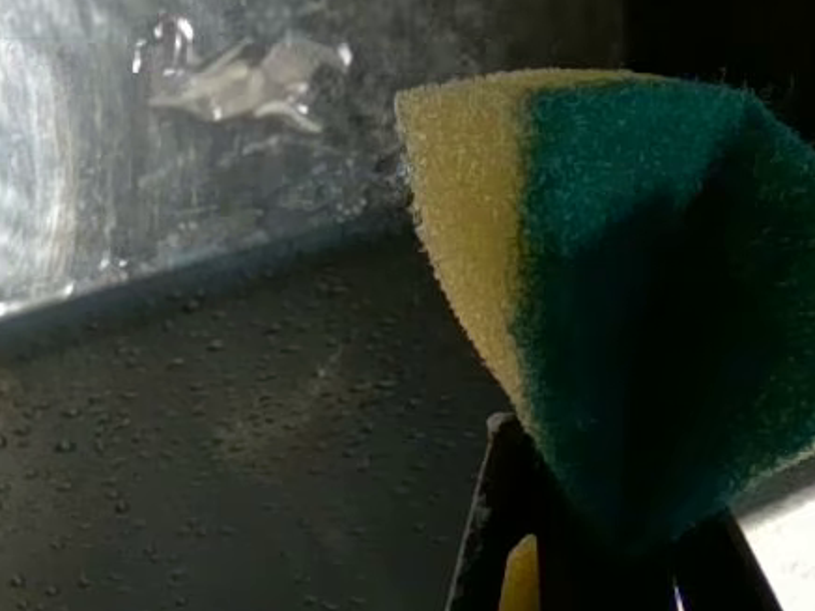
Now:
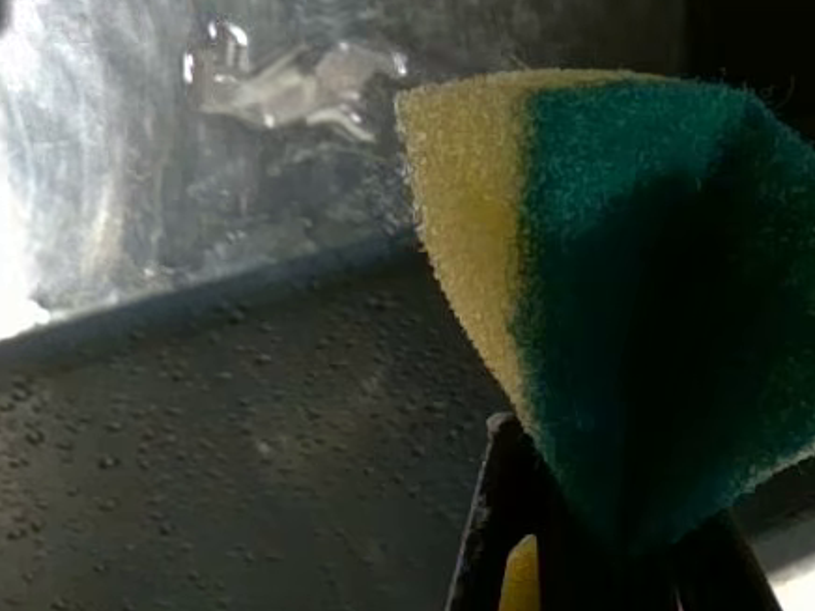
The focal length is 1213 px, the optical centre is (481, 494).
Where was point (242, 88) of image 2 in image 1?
[190, 82]
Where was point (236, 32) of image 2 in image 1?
[183, 26]
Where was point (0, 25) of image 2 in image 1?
out of view
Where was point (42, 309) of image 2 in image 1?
out of view
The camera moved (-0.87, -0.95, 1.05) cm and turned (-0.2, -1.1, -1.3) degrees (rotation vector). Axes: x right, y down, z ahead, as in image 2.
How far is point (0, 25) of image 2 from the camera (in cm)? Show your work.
Same point in image 1: out of view, so can't triangulate
Depth: about 35.6 cm
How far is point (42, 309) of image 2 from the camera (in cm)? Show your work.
Same point in image 1: out of view, so can't triangulate
Depth: about 39.8 cm
